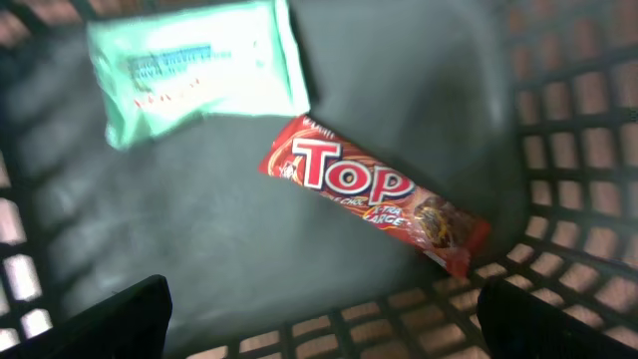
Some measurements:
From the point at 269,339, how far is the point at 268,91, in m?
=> 0.168 m
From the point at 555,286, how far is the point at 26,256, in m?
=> 0.342 m
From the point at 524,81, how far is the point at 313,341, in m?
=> 0.244 m
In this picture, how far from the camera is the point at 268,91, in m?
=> 0.210 m
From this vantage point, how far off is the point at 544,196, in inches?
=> 9.8 in
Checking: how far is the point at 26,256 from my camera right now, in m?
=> 0.205 m
